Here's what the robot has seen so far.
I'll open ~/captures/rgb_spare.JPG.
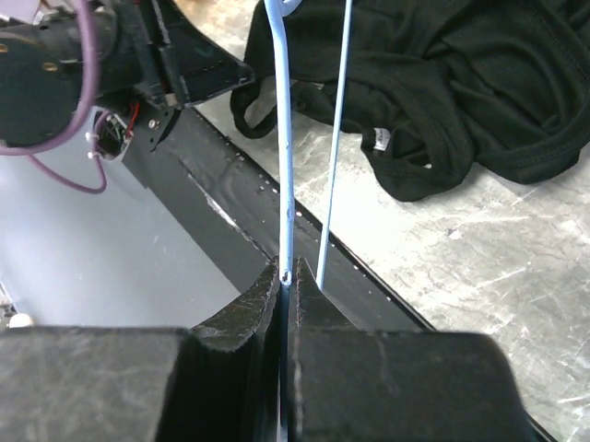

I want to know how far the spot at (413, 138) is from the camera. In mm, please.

300

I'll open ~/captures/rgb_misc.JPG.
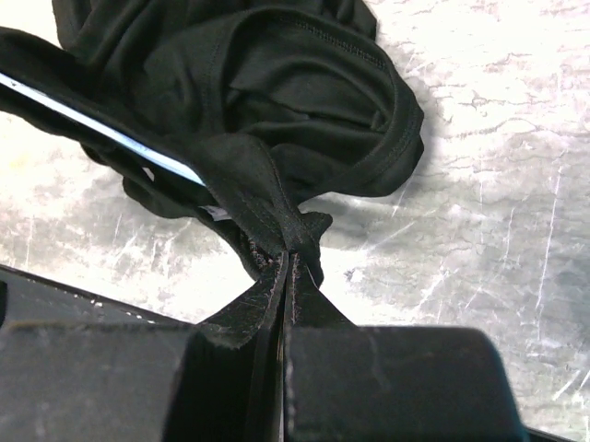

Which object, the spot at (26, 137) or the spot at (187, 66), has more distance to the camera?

spot at (26, 137)

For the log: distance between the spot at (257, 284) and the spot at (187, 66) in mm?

196

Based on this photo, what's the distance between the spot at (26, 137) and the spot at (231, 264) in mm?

240

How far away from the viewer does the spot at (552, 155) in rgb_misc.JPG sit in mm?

218

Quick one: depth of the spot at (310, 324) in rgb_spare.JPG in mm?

79

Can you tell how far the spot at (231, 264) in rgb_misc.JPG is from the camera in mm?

286

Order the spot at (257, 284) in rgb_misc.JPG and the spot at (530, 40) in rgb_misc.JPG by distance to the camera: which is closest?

spot at (257, 284) in rgb_misc.JPG

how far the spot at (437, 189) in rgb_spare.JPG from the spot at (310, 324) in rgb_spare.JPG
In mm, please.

244

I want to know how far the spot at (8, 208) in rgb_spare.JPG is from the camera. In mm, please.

657

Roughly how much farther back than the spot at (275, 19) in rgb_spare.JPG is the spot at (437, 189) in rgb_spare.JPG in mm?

190

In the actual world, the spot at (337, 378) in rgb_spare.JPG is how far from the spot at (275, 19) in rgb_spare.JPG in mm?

101

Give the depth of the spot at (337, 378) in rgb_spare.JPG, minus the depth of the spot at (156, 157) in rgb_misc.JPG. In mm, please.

-173

